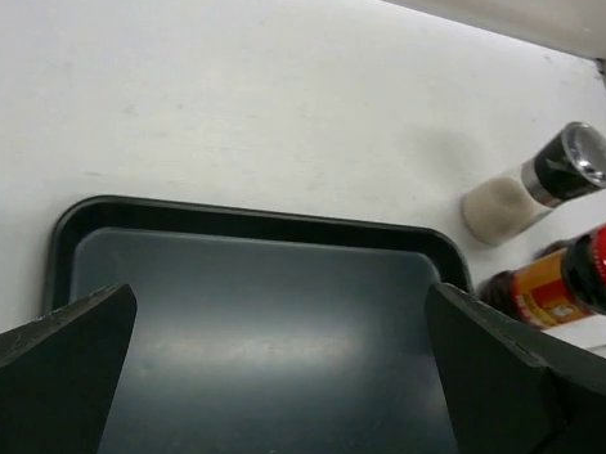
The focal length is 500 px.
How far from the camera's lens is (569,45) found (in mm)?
758

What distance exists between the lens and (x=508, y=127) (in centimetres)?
60.8

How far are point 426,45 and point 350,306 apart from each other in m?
0.36

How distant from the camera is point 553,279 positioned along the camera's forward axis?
400 mm

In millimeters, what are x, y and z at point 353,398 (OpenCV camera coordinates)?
(39, 132, 382)

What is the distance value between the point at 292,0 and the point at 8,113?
315 mm

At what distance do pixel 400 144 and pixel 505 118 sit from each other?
7.01 inches

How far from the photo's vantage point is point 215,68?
460mm

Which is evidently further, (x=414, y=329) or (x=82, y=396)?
(x=414, y=329)

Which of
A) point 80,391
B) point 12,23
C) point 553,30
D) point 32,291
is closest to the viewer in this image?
point 80,391

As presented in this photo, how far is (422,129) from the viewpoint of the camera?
541 millimetres

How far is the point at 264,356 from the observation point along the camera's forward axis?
14.49 inches

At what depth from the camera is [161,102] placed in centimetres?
42.1

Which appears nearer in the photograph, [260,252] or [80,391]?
[80,391]

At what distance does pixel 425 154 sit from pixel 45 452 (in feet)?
1.57

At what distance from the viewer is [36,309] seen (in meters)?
0.32

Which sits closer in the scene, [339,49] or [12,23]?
[12,23]

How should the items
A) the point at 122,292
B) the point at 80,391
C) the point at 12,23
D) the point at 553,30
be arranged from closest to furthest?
the point at 80,391
the point at 122,292
the point at 12,23
the point at 553,30

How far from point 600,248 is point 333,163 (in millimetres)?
228

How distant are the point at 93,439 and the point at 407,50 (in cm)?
56.0

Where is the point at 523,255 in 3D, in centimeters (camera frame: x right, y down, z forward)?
(23.0, 3.0, 52.6)

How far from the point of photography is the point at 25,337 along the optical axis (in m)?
0.10

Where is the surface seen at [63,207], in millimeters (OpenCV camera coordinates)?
(-170, -14, 353)
